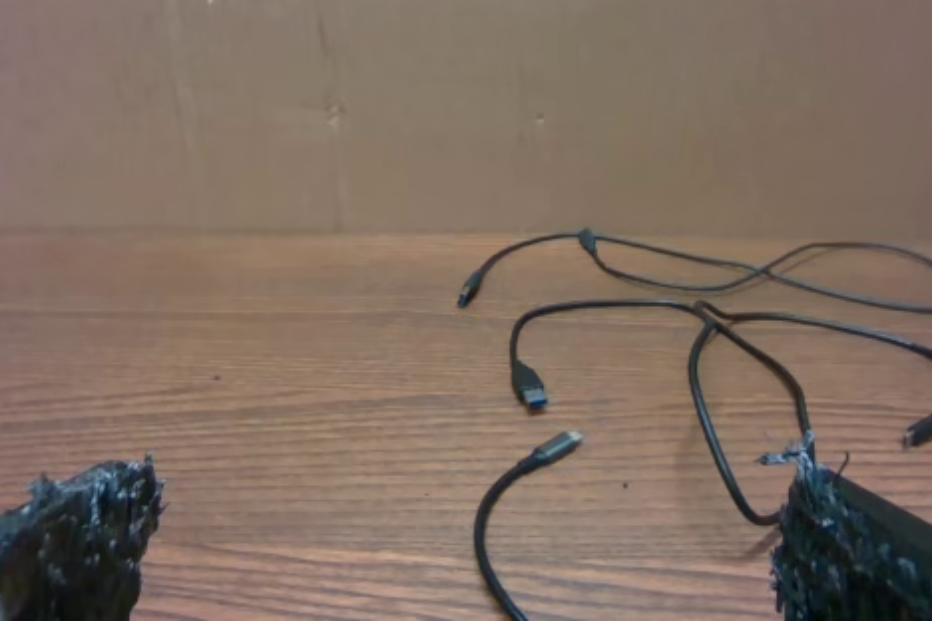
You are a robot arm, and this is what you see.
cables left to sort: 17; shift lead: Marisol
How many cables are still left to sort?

There are 17 cables left to sort.

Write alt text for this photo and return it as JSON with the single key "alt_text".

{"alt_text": "Dark cables with metal-ended plugs lying on a brown wood-grain surface, with two frayed black gripper fingers at the lower corners."}

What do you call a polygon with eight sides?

An octagon

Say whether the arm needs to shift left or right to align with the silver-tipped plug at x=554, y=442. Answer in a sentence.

The answer is right.

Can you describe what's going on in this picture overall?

Several dark cables are spread over a wood-grain surface, mostly toward the right, with some of them looped. A plain brownish panel stands behind them. Two rough, black gripper fingers poke in at the bottom left and bottom right.

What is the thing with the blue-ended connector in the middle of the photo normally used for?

It is normally used to connect electronic devices so they can transfer data or get power.

